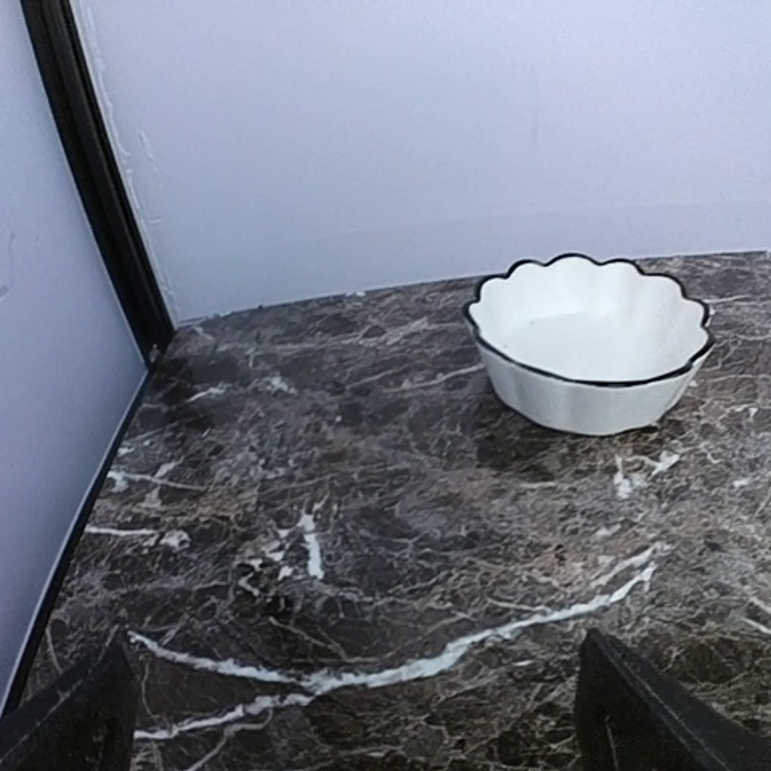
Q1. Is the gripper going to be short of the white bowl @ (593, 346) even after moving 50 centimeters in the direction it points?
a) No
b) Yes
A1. a

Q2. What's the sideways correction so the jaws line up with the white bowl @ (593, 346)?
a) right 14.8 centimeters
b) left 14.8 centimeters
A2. a

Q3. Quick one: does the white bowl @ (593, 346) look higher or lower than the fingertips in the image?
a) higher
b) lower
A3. a

